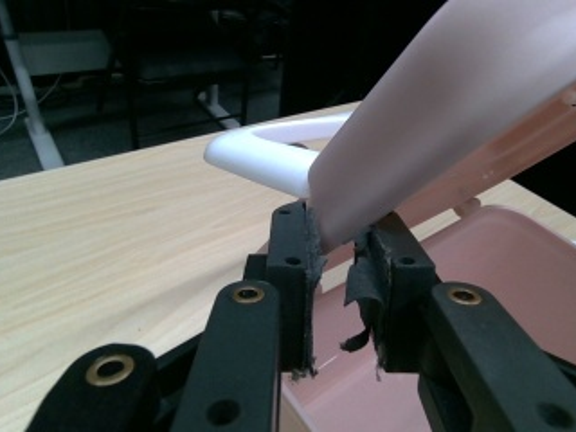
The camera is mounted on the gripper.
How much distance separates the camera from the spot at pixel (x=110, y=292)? 327 mm
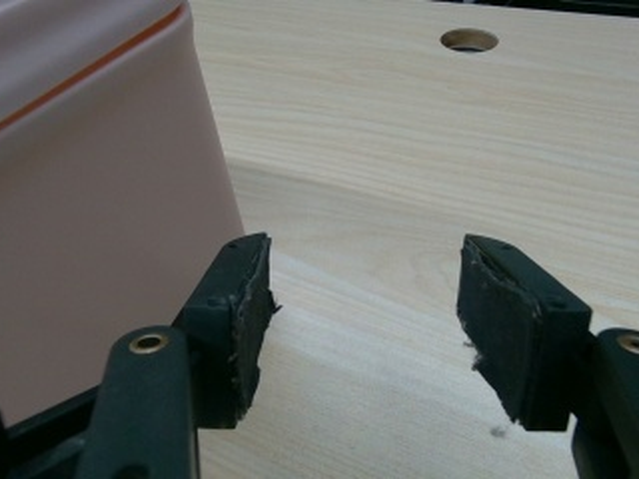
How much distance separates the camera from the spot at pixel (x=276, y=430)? 169 mm
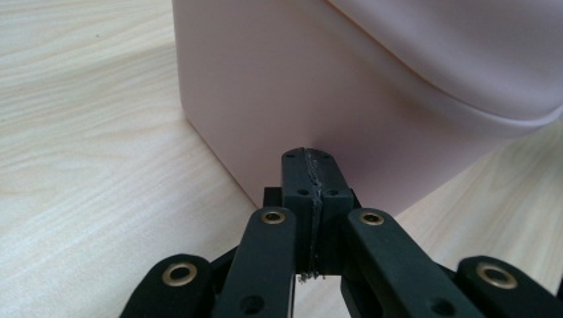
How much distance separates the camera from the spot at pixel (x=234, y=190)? 181 mm
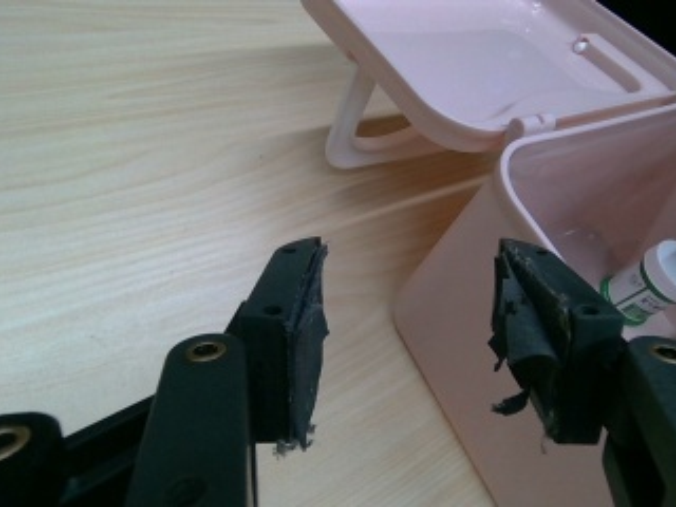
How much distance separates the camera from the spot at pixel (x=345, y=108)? 245 mm
